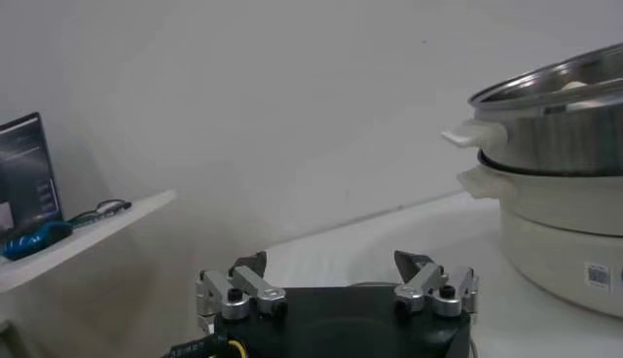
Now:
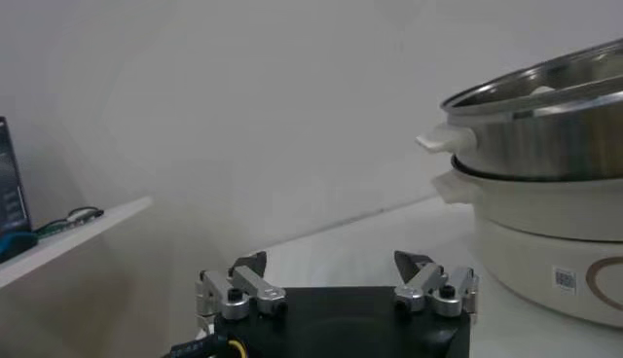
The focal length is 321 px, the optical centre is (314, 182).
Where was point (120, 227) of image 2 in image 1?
[144, 220]
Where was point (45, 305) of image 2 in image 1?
[73, 294]
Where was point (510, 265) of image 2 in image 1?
[538, 261]
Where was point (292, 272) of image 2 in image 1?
[313, 267]
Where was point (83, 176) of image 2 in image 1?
[110, 170]
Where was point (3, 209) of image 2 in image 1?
[37, 200]
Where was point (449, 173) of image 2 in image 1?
[476, 169]
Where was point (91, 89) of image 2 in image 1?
[119, 85]
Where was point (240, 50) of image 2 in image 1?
[263, 47]
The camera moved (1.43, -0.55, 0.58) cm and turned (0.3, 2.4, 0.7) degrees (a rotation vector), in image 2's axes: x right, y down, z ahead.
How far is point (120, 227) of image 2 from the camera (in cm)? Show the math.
In image 1: (144, 220)
Lens distortion: small
Corrected for the turn = (144, 220) rotated by (-0.3, -2.4, -0.7) degrees = (127, 225)
Shift in x = 127 − 120 = 7 px, too small to triangulate
Depth by eye ≈ 77.0 cm
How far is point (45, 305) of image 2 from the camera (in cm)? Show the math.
In image 1: (73, 294)
Lens distortion: small
Corrected for the turn = (73, 294) rotated by (-0.3, -2.4, -0.7) degrees = (52, 303)
Shift in x = 52 − 45 = 7 px, too small to triangulate
Depth by eye ≈ 84.2 cm
